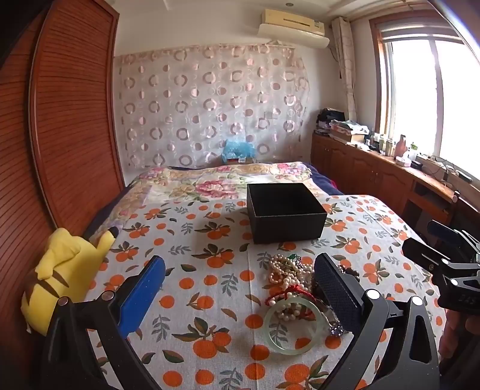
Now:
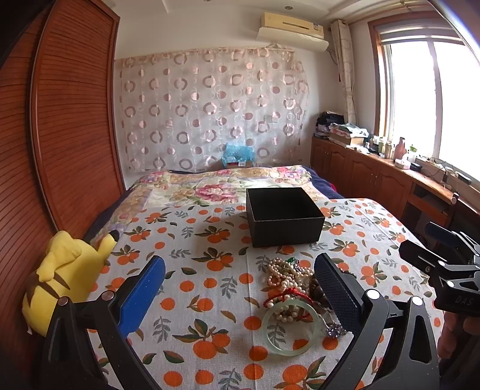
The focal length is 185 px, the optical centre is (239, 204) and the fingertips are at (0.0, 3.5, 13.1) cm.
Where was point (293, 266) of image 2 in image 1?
[295, 263]
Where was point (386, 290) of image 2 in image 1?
[388, 288]
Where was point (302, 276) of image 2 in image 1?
[304, 273]
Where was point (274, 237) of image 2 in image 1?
[276, 233]
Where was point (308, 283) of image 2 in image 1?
[310, 280]
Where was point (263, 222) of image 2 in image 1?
[264, 217]
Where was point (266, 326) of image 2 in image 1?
[267, 324]
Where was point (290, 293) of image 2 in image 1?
[292, 291]
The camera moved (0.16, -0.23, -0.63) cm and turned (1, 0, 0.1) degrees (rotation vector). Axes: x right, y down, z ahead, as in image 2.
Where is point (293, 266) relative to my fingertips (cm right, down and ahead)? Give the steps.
Same point in image 1: (295, 263)
Lens distortion: small
Without the rotation = (295, 263) rotated by (-1, 0, -0.1) degrees = (295, 266)
Shift in x = 295 - 293 = 2 px, too small to triangulate
Estimated depth ≈ 26.5 cm
Right of the camera ≈ 8.3 cm
Down from the camera ≈ 9.7 cm
Offset = (right, down, depth) - fingertips = (8.3, 9.7, 26.5) - (0.0, 3.5, 13.1) = (8.3, 6.2, 13.4) cm
If I closed now, would that point be between the fingertips? no
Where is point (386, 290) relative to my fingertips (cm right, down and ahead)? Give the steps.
Same point in image 1: (388, 288)
Lens distortion: too large to triangulate
Estimated depth ≈ 20.3 cm
Right of the camera ≈ 23.7 cm
Down from the camera ≈ 14.0 cm
Offset = (right, down, depth) - fingertips = (23.7, 14.0, 20.3) - (0.0, 3.5, 13.1) = (23.7, 10.5, 7.2) cm
If I closed now, would that point be between the fingertips? no
